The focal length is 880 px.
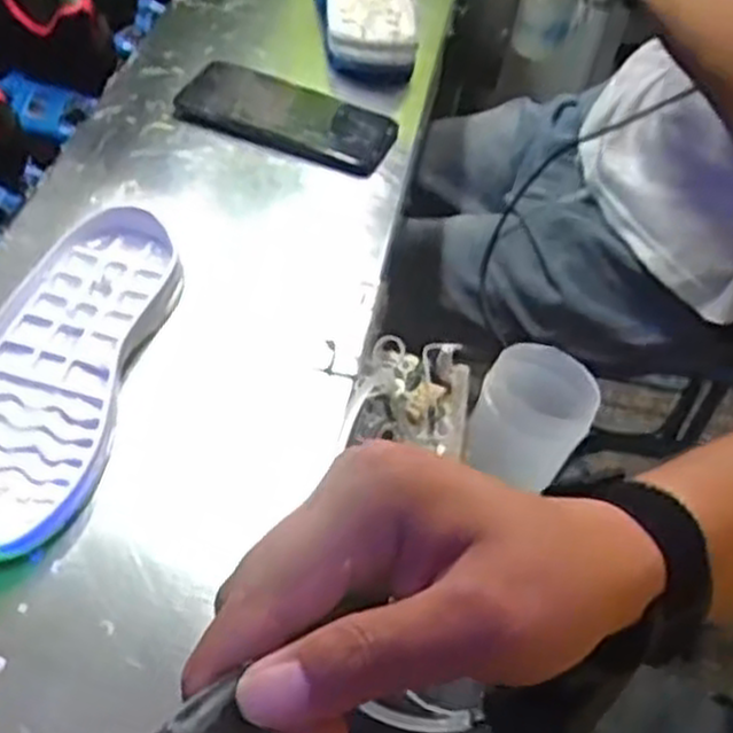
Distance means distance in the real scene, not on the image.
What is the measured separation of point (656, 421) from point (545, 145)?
0.686m

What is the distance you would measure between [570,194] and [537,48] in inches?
13.47

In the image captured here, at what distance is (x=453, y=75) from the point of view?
118.3 cm

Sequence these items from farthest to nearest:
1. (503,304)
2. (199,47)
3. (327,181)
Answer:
(503,304) > (199,47) > (327,181)

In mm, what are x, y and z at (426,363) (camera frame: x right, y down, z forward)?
(40, -2, 584)

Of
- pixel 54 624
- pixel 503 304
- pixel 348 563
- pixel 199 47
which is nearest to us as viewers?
pixel 348 563

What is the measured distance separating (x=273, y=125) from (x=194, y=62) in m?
0.106

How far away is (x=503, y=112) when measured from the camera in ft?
3.186

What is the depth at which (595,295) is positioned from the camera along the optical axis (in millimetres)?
803

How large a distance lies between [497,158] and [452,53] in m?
0.273

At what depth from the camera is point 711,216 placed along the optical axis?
0.736 meters

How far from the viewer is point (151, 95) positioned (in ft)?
2.231

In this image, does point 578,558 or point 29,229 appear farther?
point 29,229

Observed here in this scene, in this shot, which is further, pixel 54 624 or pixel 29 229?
pixel 29 229

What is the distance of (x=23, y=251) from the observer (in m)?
0.557

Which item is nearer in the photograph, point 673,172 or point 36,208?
point 36,208

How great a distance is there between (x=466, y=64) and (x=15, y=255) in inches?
30.06

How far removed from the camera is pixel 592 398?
1.840 feet

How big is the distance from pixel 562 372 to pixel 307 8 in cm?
41.9

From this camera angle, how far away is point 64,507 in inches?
16.69

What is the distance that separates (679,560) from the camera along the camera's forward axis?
10.58 inches

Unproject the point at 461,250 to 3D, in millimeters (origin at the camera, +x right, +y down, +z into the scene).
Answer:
(89, -107, 823)

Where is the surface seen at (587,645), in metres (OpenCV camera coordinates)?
(0.062, 0.078, 0.241)
